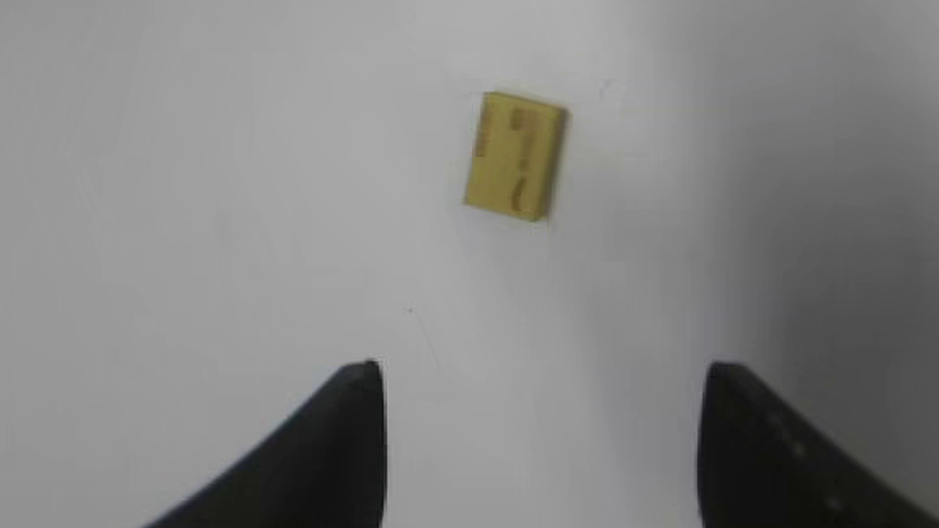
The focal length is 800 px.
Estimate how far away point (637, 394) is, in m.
0.22
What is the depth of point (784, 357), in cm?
21.4
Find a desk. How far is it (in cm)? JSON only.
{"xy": [538, 401], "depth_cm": 23.0}
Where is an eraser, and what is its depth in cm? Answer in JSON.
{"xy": [516, 156], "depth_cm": 21.3}
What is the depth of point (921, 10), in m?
0.20
